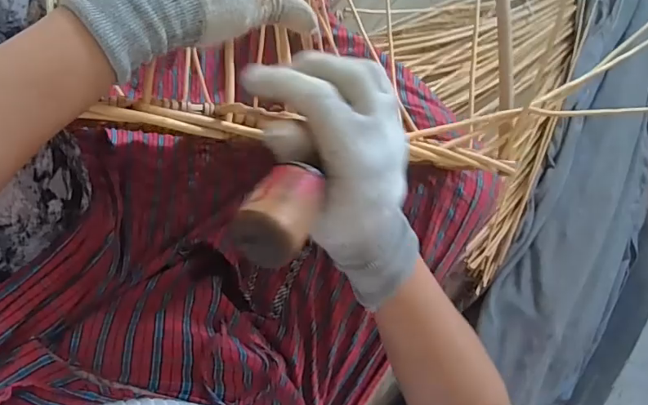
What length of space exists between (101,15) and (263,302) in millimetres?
347

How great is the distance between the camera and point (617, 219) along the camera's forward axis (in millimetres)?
1207

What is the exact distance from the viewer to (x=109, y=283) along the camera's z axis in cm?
41.0

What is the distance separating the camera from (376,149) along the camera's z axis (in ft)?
0.95

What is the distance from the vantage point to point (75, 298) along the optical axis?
37.5 cm

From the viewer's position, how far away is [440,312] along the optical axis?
0.38 metres

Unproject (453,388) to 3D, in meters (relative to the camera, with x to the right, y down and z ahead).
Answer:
(0.112, 0.155, 0.393)

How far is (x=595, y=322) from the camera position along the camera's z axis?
1.29 metres

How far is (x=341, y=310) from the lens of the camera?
520mm

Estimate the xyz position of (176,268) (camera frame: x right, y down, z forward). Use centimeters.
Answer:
(-14.2, 6.5, 47.1)

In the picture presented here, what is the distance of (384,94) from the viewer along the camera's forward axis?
0.29 m

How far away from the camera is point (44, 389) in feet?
1.00

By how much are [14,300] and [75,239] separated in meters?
0.07

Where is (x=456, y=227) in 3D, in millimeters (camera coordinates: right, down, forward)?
(147, 29, 544)
